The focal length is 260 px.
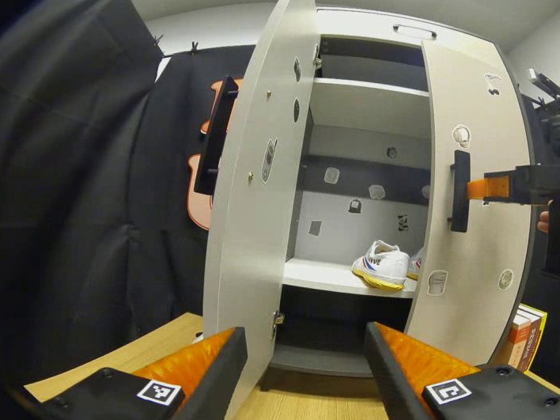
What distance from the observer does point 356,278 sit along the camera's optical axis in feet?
1.66

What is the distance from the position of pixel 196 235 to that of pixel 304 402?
766mm

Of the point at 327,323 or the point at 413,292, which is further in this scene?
the point at 327,323

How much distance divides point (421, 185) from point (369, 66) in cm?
42.8

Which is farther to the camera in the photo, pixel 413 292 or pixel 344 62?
pixel 344 62

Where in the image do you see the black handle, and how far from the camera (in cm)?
(459, 191), 32.7 cm

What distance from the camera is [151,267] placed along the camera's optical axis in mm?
938

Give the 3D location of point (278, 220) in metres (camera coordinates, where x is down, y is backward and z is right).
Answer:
(0.017, -0.361, -0.002)

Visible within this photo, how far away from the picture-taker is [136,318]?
87.1 centimetres

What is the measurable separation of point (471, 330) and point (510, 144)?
421 millimetres

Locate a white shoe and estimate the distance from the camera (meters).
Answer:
(381, 266), 0.403 meters

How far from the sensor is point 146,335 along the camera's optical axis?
0.63 m

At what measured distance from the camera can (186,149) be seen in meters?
0.96

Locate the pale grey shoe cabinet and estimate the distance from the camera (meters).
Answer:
(369, 104), 0.529 meters

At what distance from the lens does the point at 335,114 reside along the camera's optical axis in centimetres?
62.7

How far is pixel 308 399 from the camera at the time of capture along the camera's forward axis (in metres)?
0.42

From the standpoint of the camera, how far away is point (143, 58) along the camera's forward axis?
2.642 feet

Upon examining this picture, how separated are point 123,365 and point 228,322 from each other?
1.638 feet

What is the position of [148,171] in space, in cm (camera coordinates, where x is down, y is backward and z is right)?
(-17.8, -91.6, -53.4)

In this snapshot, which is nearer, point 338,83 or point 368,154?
point 338,83
